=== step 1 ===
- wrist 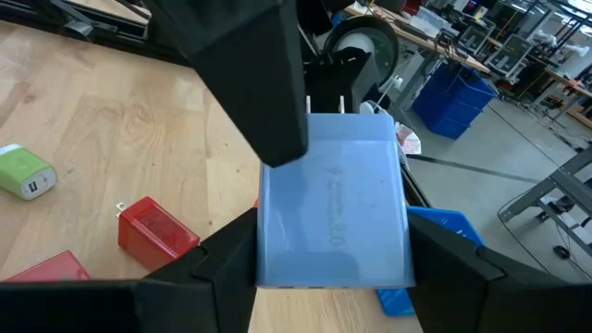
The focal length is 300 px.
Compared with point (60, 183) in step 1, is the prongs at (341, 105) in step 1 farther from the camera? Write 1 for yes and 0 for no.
0

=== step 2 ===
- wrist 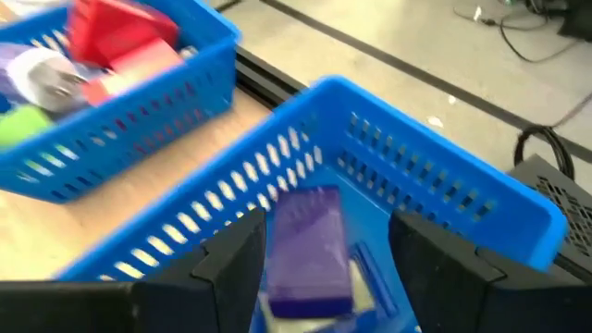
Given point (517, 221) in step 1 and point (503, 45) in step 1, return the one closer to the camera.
Point (517, 221) in step 1

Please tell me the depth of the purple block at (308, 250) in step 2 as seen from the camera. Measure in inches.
5.1 inches

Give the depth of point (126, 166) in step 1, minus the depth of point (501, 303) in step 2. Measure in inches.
9.8 inches

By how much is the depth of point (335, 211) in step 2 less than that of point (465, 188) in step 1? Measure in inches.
91.3 inches

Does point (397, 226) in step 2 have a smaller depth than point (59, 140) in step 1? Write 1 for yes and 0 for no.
1

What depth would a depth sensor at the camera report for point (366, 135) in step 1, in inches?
3.8 inches

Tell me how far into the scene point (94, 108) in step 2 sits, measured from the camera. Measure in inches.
5.6 inches

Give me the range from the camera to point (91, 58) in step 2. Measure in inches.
7.5 inches

